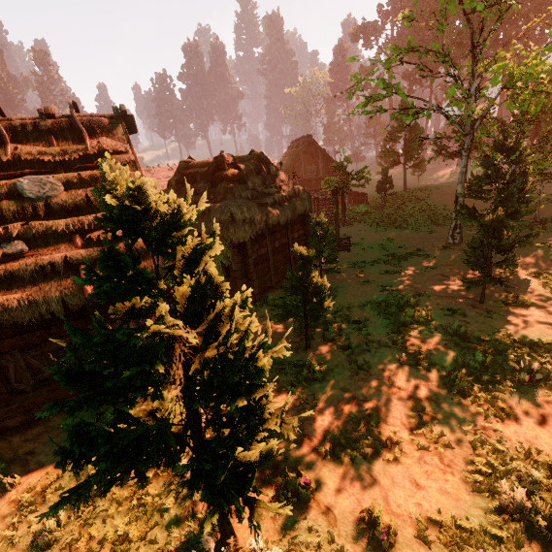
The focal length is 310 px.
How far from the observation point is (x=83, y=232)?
859 centimetres

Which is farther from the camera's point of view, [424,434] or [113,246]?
[424,434]

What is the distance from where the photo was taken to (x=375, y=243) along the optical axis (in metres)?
21.2

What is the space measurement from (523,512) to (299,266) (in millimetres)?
7086

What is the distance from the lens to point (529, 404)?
7.33 meters

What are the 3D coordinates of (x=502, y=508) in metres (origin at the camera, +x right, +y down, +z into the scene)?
(4.00, 4.12, 5.25)

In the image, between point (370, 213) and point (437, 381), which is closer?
point (437, 381)

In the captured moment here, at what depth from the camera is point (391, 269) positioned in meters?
17.3

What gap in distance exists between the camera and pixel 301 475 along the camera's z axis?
20.8 ft

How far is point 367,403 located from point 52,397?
8.58m

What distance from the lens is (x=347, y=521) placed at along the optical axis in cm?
542

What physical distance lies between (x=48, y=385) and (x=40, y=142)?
715 cm

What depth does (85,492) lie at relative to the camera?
3.52 m

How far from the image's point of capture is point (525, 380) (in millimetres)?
7980

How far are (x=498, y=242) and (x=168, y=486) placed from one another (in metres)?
12.6

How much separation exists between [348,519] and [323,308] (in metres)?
5.52

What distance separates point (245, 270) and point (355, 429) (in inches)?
337

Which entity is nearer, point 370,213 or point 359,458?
point 359,458

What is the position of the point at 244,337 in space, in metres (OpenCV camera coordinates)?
(-0.40, 0.80, 4.01)

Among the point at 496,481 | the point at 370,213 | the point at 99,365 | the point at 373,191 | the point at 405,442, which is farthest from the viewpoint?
the point at 373,191

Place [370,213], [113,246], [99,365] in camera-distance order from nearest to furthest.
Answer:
[113,246] < [99,365] < [370,213]

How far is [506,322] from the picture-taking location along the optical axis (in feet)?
35.2

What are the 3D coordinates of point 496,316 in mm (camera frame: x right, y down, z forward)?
(8056, 1503, 11157)
